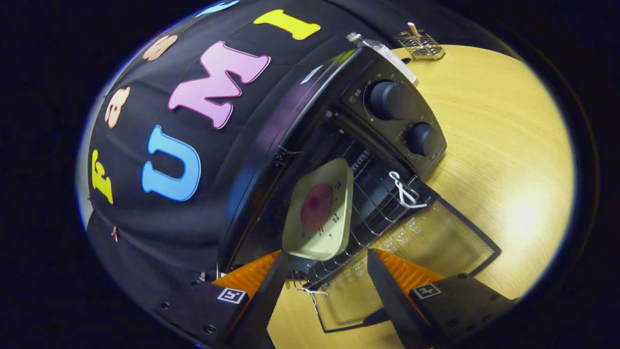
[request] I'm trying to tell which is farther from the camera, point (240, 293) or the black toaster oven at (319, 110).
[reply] The black toaster oven at (319, 110) is more distant.
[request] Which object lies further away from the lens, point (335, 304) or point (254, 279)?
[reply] Point (335, 304) is more distant.
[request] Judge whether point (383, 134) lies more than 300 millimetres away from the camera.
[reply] no
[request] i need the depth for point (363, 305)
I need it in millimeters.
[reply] Approximately 166 millimetres.
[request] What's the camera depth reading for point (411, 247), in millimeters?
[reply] About 167 millimetres.
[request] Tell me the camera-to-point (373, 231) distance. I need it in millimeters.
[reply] The depth is 186 millimetres.
